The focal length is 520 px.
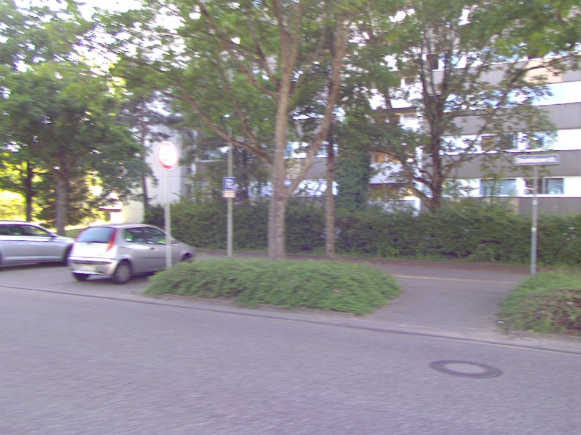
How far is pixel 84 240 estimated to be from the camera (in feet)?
42.2

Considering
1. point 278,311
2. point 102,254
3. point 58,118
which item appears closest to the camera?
point 278,311

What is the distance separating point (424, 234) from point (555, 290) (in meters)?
10.3

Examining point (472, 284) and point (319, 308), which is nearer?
point (319, 308)

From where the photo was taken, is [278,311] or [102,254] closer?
[278,311]

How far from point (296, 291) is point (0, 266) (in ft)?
36.2

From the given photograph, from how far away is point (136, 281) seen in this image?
13.1 metres

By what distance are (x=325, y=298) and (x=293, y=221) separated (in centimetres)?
1149

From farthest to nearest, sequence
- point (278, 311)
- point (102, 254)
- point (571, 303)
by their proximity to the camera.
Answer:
point (102, 254) > point (278, 311) > point (571, 303)

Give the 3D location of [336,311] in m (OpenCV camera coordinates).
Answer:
(0.80, 1.60, 9.18)

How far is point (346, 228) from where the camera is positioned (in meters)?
20.0

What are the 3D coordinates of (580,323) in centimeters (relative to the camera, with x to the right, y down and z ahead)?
(425, 150, 774)

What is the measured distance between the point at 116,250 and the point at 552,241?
527 inches

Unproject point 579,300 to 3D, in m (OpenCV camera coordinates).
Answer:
(4.40, 1.22, 8.06)

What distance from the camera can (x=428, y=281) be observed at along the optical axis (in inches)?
521

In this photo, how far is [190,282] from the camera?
10779 millimetres

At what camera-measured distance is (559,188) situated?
3427cm

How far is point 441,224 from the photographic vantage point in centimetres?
1838

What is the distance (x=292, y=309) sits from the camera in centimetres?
955

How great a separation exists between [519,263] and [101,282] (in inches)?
493

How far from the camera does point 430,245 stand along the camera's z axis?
1857 cm

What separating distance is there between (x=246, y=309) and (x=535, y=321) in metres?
4.76
